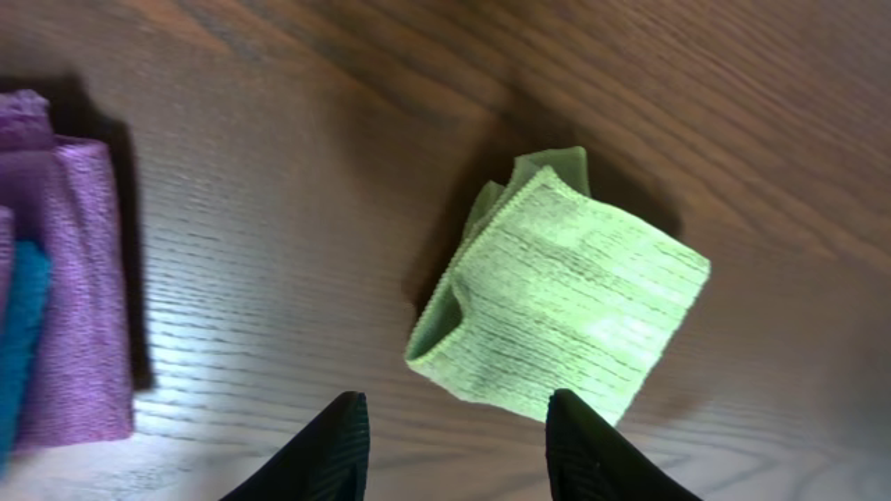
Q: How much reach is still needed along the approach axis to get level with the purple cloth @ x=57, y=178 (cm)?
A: 8cm.
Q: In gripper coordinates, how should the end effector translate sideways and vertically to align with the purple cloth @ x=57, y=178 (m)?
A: 0.13m to the left / 0.03m up.
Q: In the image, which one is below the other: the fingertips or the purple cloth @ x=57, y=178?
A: The fingertips.
